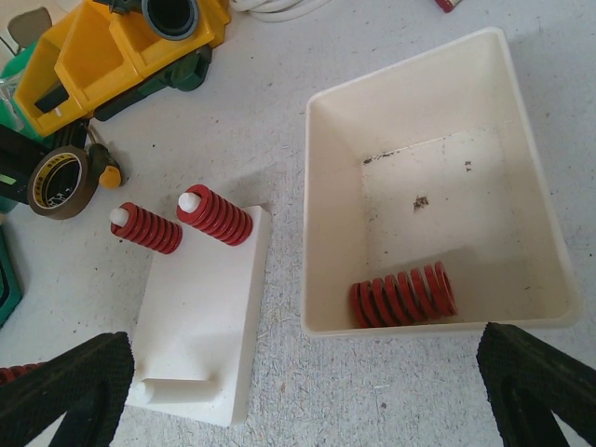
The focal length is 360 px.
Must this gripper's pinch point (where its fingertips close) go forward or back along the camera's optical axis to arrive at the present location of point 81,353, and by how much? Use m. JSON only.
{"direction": "back", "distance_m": 0.019}

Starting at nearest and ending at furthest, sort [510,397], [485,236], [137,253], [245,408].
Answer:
[510,397], [485,236], [245,408], [137,253]

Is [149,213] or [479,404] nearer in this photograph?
[479,404]

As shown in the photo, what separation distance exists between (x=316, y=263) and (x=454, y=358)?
3.62 inches

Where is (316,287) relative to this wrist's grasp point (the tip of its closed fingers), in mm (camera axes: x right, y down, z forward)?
(10, 0, 86)

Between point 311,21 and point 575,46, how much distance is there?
0.237 m

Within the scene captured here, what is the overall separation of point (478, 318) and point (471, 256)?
0.115 ft

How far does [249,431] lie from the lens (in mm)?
237

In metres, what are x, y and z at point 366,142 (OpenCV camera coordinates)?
(0.050, -0.056, 0.256)

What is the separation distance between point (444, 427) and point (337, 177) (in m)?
0.150

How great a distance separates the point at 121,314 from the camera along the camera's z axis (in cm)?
35.2

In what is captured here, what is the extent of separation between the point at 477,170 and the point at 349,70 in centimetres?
15.1

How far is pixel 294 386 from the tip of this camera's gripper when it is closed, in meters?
0.154

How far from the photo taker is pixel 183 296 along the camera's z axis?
29.7 centimetres

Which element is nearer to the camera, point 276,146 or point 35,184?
point 276,146

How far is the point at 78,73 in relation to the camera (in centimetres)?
50.0

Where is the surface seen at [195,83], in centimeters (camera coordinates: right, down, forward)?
(-11.9, -16.4, 42.7)

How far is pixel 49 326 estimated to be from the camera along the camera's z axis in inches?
16.10

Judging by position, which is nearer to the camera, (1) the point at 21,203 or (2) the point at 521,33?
(2) the point at 521,33

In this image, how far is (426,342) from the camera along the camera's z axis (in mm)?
204

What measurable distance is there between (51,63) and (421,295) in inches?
27.03

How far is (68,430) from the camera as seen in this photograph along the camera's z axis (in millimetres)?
80

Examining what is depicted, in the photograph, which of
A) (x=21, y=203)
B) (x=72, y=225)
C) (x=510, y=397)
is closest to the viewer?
(x=510, y=397)

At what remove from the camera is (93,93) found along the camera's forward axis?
49.6cm

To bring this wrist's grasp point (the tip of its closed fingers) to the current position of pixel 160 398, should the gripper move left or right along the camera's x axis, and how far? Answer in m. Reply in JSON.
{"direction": "left", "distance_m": 0.078}

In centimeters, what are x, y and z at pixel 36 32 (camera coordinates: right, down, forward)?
(-43.3, -31.8, 60.0)

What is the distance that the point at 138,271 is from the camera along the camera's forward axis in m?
0.366
